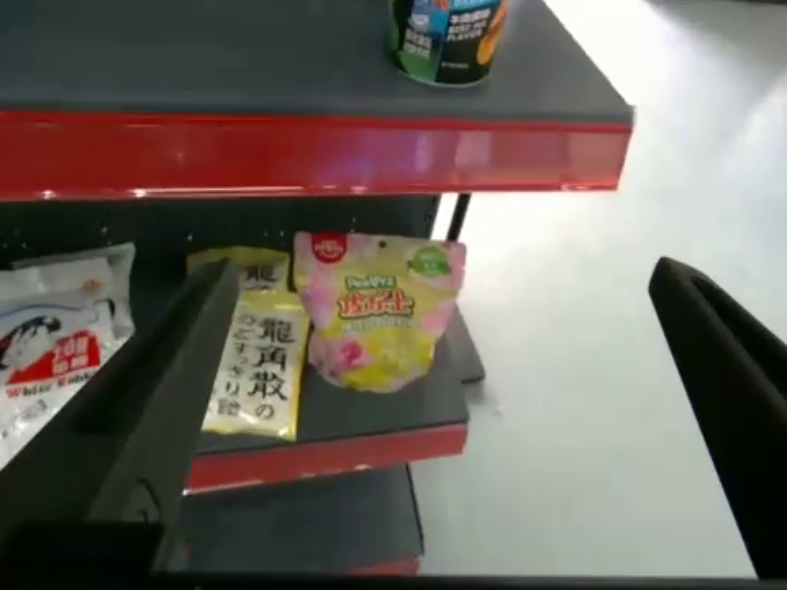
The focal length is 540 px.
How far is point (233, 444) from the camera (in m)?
0.57
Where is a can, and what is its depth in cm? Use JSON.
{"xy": [443, 41], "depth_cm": 28.1}
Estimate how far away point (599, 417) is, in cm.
123.5
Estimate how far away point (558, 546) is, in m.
1.03
